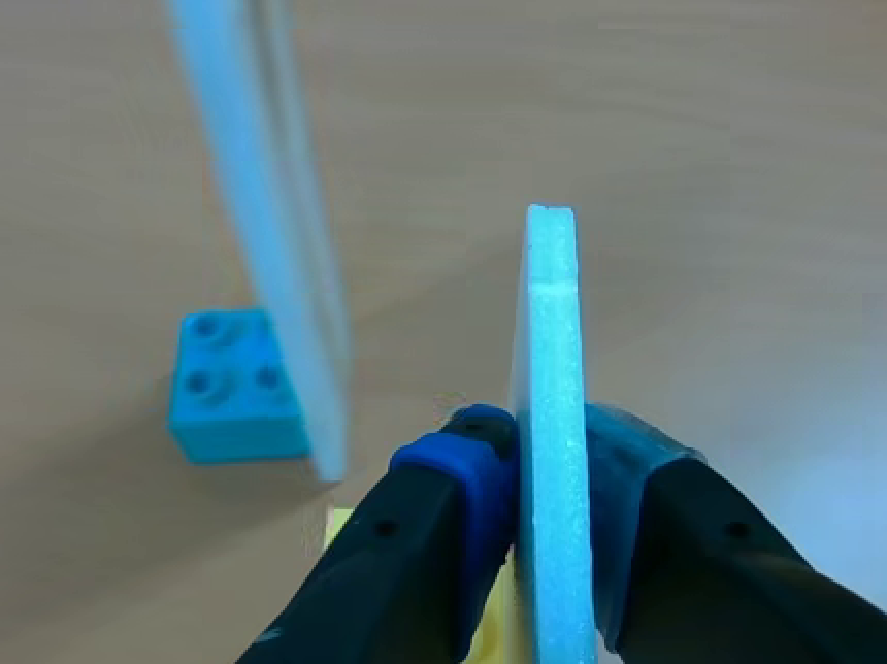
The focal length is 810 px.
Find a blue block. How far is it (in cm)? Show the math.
Pixel: (236, 386)
Edge pixels: (229, 311), (239, 461)
Size in the image = √((239 - 229)² + (461 - 311)²) = 150 px
Physical size ≈ 3.5 cm
Distance from the camera = focal length × physical size / size in the image = 810 × 3.5 / 150 = 18.9 cm
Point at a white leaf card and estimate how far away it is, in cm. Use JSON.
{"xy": [553, 351], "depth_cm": 10.0}
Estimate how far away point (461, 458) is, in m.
0.103
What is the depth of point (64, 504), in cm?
18.7
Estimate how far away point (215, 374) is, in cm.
18.1
